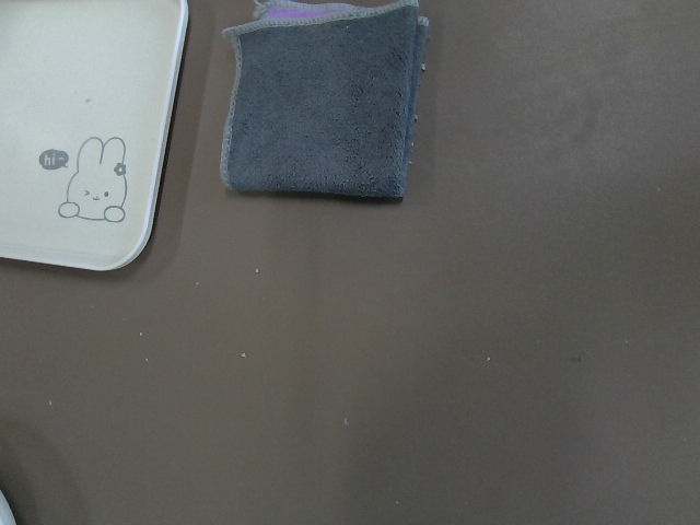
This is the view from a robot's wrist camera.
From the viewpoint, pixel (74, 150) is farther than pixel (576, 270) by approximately 10.3 cm.
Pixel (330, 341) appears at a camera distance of 31.4 cm.
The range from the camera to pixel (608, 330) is 27.3 cm.
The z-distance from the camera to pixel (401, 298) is 30.5 cm.
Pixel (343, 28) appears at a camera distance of 32.9 cm.
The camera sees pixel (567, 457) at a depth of 27.0 cm.
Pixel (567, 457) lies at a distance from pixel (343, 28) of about 29.0 cm.
